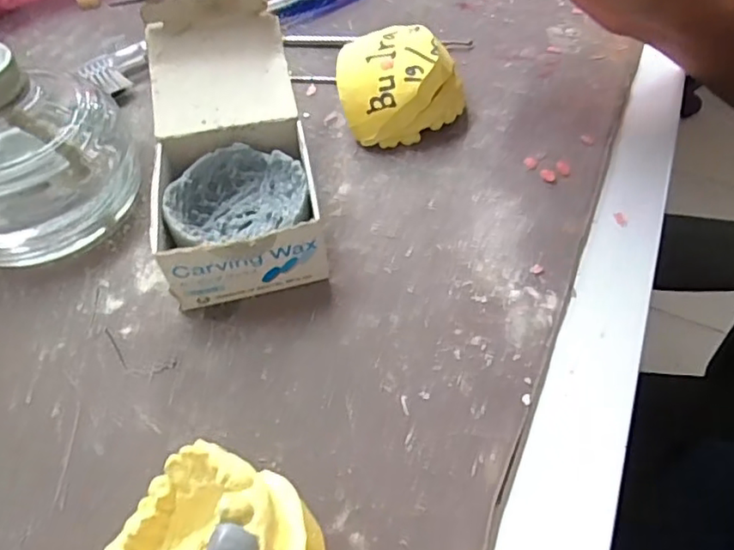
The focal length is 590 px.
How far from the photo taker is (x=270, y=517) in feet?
0.47

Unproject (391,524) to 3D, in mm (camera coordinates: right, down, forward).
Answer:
(8, 70, 183)

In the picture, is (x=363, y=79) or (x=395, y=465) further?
(x=363, y=79)

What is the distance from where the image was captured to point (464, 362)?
20.9 centimetres

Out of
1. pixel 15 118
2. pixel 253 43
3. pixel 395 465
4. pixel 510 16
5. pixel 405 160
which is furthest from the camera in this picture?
pixel 510 16

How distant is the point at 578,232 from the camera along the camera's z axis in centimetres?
23.7

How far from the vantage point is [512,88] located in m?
0.29

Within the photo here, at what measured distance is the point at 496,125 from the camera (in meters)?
0.27

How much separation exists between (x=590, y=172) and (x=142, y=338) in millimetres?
193

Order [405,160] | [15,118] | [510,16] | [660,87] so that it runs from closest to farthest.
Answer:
[15,118] < [405,160] < [660,87] < [510,16]

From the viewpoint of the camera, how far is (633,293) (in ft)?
0.73

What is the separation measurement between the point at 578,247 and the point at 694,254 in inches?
10.75

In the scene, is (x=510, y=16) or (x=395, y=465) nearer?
(x=395, y=465)

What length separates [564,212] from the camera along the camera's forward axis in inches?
9.55

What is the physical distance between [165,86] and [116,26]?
0.13m

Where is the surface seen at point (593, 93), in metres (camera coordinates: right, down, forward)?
(0.117, -0.093, 0.285)

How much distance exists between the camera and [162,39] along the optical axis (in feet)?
0.76

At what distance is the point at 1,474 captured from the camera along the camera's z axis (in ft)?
0.64

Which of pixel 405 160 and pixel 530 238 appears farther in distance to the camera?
pixel 405 160

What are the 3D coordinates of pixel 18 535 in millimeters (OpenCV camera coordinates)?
(-95, 70, 187)

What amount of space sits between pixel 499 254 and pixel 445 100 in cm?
7.7

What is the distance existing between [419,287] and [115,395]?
107mm

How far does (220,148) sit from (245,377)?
0.281 ft
